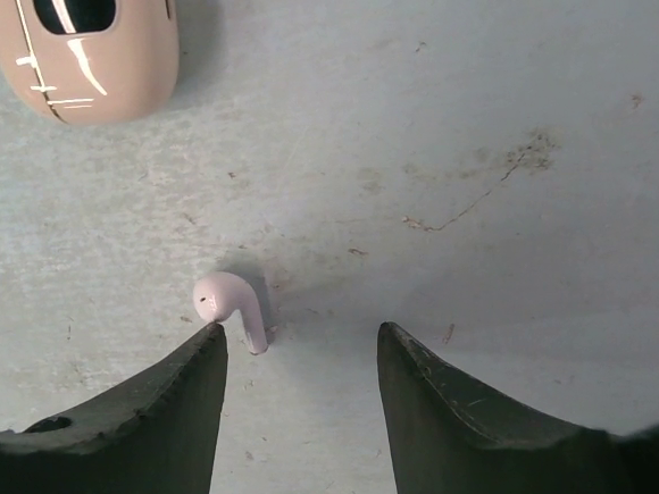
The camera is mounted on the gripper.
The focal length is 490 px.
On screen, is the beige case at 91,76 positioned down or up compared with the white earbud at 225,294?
up
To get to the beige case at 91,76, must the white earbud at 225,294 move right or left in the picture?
left
